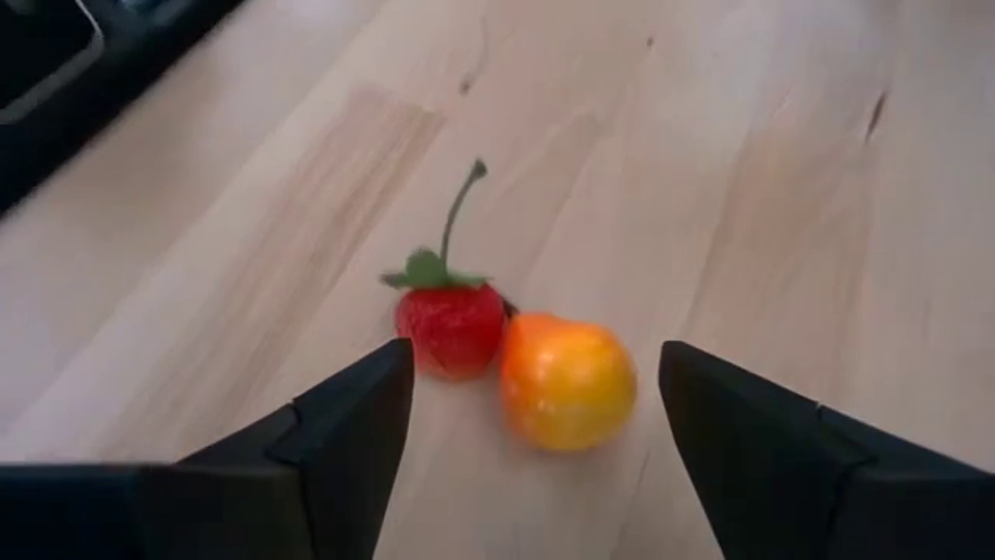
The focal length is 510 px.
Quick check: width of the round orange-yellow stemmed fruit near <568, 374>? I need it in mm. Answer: Around 31 millimeters, I'd say.
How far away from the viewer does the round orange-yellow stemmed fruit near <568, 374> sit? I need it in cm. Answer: I'd estimate 10.8 centimeters.
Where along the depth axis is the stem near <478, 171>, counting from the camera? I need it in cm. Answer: Approximately 16.2 centimeters.
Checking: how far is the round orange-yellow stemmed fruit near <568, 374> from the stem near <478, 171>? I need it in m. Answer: Roughly 0.079 meters.
